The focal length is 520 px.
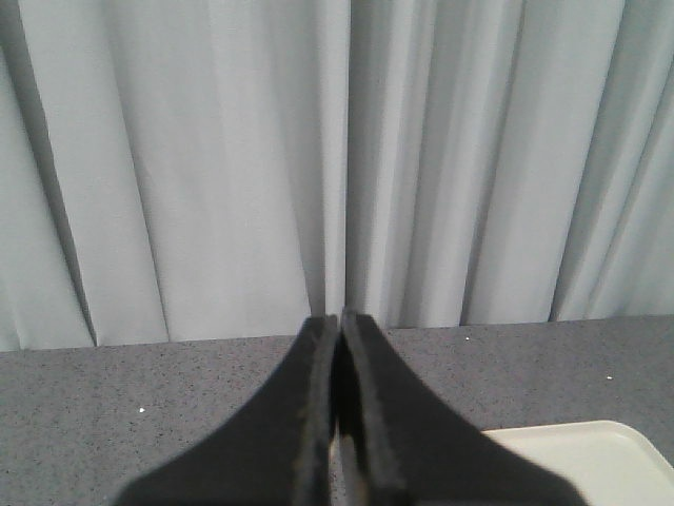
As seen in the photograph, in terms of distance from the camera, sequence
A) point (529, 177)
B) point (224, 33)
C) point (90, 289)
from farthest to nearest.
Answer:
point (529, 177)
point (90, 289)
point (224, 33)

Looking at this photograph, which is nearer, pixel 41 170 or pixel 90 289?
pixel 41 170

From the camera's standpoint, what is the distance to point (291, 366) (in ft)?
0.308

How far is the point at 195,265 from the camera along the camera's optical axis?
651mm

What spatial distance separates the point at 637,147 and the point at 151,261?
0.635m

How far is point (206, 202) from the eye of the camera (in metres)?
0.619

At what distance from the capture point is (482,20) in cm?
58.4

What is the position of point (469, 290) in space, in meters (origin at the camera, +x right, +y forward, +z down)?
(0.197, 0.776, 0.091)

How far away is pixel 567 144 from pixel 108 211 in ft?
1.825

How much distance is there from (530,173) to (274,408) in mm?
669

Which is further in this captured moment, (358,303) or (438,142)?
(358,303)

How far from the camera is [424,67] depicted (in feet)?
1.983

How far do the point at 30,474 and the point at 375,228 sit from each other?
1.495 feet

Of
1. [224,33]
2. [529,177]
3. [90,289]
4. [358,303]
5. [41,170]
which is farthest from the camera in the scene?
[358,303]

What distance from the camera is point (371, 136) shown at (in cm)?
64.6

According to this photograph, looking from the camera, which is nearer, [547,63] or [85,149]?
[85,149]

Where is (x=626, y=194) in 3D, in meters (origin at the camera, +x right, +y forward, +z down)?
(0.391, 0.707, -0.048)

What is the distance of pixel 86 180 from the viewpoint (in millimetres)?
562

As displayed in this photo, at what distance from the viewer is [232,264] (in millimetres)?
654

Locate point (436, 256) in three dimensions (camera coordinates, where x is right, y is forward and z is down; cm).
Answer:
(13.7, 71.6, 3.8)

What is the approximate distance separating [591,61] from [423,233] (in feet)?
0.948

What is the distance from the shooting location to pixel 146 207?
61.4cm

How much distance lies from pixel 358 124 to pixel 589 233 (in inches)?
14.28
